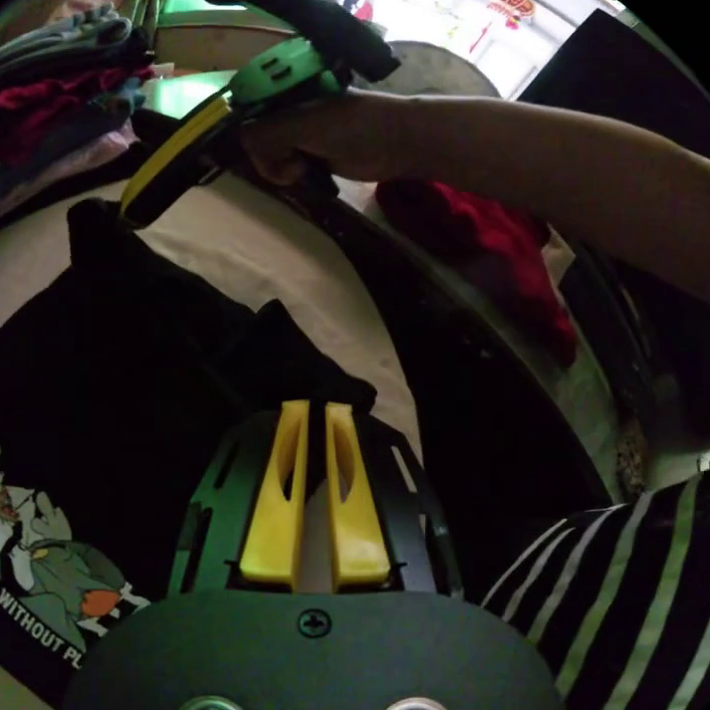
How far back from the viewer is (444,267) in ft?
1.174

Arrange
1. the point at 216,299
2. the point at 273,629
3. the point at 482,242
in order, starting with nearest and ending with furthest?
the point at 273,629 → the point at 216,299 → the point at 482,242

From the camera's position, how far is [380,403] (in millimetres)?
316

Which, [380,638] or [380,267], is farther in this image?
[380,267]

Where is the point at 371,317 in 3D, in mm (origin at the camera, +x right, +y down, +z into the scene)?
(22, -48, 358)

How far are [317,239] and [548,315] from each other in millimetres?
345

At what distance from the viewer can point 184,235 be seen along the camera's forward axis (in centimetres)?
29.0

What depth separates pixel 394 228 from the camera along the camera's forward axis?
0.349m

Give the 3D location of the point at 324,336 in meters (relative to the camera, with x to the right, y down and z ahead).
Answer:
(-0.035, -0.022, 0.318)

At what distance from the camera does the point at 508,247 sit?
0.346 metres

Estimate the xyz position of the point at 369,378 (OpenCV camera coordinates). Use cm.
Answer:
(1.7, 2.7, 32.2)

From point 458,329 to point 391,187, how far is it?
0.201m

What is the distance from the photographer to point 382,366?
0.338 m

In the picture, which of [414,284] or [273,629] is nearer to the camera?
[273,629]

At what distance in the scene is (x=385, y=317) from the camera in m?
0.369

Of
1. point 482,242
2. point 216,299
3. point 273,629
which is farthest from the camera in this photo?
point 482,242

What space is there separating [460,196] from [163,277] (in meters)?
0.354

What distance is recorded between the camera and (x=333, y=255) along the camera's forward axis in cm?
36.8

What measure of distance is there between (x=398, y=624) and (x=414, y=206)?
368mm

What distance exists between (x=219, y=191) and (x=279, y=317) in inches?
8.93

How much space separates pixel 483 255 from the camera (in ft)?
1.124

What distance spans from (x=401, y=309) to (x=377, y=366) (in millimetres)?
95

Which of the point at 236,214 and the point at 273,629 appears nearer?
the point at 273,629
